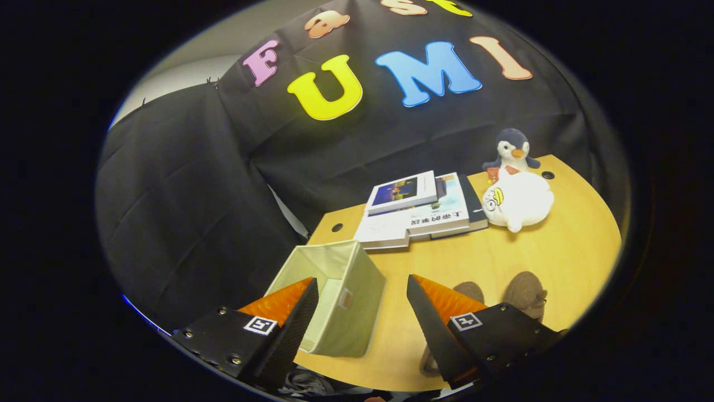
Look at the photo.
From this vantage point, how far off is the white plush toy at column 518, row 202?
Looks like 30.4 cm.

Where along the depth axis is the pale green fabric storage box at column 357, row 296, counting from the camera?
Approximately 29.4 cm.

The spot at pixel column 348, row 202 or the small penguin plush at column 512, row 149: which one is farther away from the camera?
Looks like the spot at pixel column 348, row 202.

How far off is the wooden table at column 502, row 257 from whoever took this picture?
I'd estimate 30.7 cm.

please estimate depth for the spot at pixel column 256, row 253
The spot at pixel column 256, row 253 sits about 85.1 cm away.

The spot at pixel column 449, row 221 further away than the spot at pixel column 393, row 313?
yes

